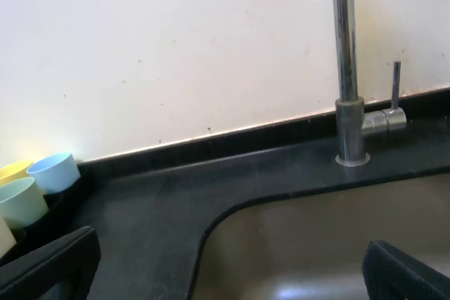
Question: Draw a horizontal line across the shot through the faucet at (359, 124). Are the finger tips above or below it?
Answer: below

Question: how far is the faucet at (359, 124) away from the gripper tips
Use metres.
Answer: 0.30 metres

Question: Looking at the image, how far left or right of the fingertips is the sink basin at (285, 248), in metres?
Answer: right by 0.05 metres

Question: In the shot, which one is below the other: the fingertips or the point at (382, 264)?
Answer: the point at (382, 264)

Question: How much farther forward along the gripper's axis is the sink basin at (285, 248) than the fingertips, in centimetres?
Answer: 14 centimetres

